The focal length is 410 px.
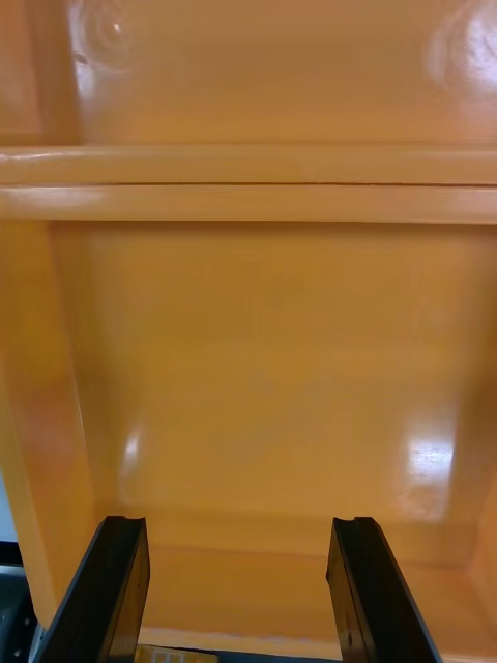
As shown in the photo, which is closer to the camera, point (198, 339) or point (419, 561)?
point (198, 339)

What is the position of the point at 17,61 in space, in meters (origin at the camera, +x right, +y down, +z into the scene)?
(-0.114, -0.138, 0.206)

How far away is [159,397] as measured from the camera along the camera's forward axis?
28.7 cm

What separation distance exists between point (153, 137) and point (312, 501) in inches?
10.77

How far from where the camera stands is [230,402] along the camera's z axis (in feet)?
0.933

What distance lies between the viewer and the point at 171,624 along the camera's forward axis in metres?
0.285

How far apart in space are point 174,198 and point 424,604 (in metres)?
0.332

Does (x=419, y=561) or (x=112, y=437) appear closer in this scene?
(x=112, y=437)

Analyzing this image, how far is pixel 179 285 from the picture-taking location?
257 mm

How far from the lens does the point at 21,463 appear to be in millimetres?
235

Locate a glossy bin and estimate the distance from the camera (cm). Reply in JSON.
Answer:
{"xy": [269, 342], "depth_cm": 26.7}

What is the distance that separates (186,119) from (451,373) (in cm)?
22.6

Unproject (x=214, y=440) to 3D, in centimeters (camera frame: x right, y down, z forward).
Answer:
(-1.8, 7.9, 29.7)

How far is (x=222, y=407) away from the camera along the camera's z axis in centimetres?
28.6

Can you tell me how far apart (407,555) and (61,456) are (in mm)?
277

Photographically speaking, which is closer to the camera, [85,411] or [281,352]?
[281,352]

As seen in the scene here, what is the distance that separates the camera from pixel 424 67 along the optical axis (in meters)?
0.209

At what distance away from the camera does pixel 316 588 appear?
0.309m
